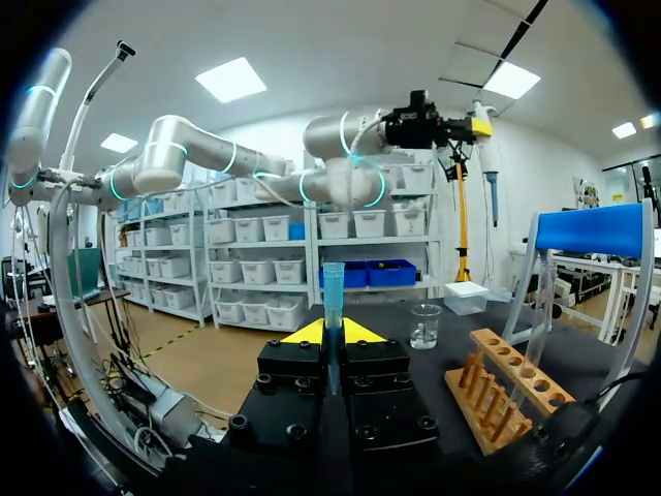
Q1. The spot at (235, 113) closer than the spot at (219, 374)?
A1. No

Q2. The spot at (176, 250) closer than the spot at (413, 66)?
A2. No

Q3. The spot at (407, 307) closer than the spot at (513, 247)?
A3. Yes

